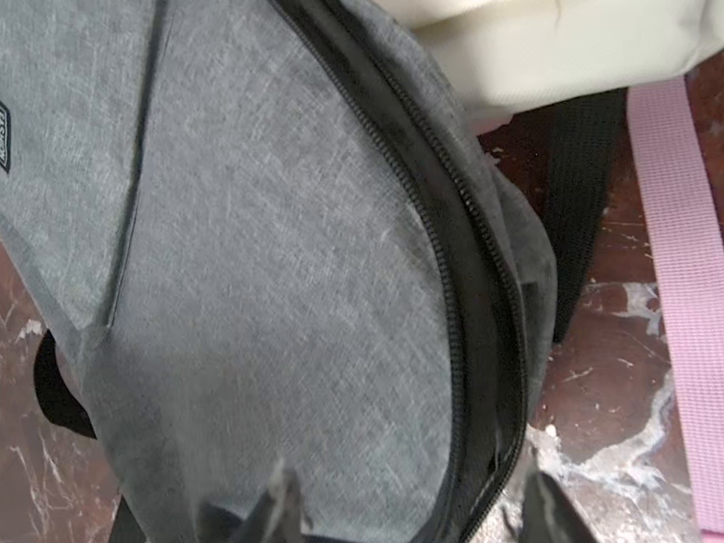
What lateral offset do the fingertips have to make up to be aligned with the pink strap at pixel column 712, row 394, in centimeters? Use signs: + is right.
11.7
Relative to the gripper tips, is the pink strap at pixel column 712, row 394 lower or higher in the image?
higher
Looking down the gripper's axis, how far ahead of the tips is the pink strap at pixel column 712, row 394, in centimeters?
8.4
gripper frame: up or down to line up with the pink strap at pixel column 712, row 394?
down
